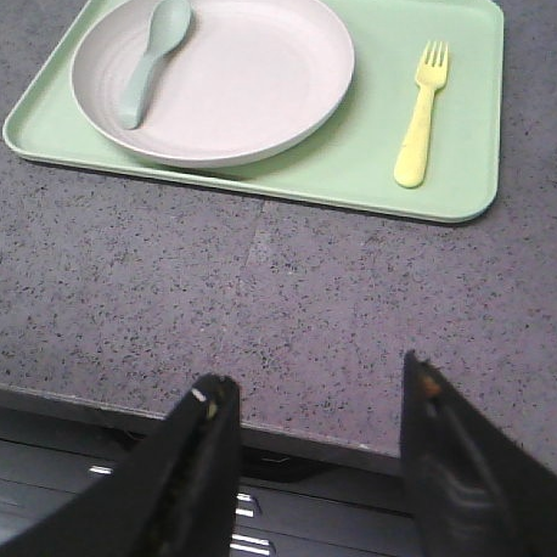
Along the hand's own axes, what displacement gets it to the plate @ (258, 73) (mm)? Leave out the unit. Positive means right and up and forward.
-46, +33, +434
Determine how far the end effector tips are from the tray @ (342, 167). (in mm) Leave out the unit.
350
